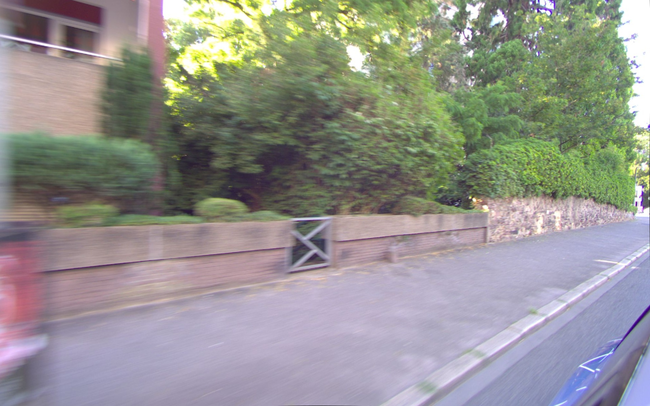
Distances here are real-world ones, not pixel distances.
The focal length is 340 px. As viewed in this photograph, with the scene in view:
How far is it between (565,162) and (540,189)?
215cm

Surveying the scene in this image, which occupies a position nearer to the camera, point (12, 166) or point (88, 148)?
point (12, 166)

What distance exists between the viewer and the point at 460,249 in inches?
330

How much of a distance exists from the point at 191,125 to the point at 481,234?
26.7 ft

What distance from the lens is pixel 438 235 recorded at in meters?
8.13

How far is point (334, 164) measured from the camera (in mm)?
6170

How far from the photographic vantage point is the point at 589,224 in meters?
17.3

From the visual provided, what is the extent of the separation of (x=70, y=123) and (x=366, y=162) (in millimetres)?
4613

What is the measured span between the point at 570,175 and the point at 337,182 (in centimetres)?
1222

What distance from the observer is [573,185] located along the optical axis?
14.2 meters

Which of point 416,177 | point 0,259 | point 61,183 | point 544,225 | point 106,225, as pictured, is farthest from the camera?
point 544,225

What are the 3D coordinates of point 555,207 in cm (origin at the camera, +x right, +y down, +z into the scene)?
(955, 33, 1369)

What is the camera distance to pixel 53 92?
4.72 meters

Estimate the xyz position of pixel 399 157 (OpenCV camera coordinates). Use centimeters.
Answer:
(152, -77, 645)

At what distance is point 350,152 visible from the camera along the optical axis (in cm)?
605

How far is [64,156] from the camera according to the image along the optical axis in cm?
347

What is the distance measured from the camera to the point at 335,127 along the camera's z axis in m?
5.84

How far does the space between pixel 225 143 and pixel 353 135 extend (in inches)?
91.2

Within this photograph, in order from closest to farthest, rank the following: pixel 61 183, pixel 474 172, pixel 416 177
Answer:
pixel 61 183 < pixel 416 177 < pixel 474 172

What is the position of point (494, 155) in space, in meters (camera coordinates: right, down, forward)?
(5.05, -1.21, 9.78)

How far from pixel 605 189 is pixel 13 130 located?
76.7 feet

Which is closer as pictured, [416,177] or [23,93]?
[23,93]

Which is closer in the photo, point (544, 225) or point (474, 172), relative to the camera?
point (474, 172)
